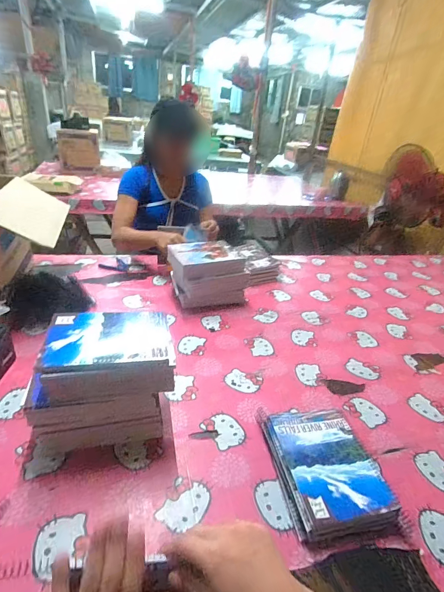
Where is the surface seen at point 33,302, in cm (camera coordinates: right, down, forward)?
(-52.8, 1.7, 93.1)

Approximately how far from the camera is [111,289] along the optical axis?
1.084 metres

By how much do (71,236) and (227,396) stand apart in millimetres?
1996

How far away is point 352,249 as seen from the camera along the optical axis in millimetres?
2709

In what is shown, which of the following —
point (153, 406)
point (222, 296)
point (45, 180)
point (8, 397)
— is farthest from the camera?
point (45, 180)

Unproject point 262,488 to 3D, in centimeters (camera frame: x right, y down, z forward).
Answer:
(6.8, 32.2, 55.5)

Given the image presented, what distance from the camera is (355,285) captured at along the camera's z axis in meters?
1.322

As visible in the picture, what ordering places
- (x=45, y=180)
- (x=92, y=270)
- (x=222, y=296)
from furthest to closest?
(x=45, y=180), (x=92, y=270), (x=222, y=296)

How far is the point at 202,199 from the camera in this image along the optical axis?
1.493 metres

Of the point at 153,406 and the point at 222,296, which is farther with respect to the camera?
the point at 222,296

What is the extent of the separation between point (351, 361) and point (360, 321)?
0.252m

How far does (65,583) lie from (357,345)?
0.851 m

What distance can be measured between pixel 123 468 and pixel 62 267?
0.839 metres

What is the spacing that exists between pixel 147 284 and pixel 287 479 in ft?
2.575

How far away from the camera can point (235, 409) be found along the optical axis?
69.8 cm

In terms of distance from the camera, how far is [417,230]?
2.222 meters

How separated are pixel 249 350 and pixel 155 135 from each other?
0.972 metres

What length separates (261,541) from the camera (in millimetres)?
317

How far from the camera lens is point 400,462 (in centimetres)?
63.2

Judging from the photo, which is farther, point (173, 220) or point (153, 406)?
point (173, 220)

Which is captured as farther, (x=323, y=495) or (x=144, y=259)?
(x=144, y=259)

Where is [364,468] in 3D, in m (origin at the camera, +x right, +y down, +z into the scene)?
(0.241, 0.292, 0.560)

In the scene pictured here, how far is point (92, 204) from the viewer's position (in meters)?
2.131
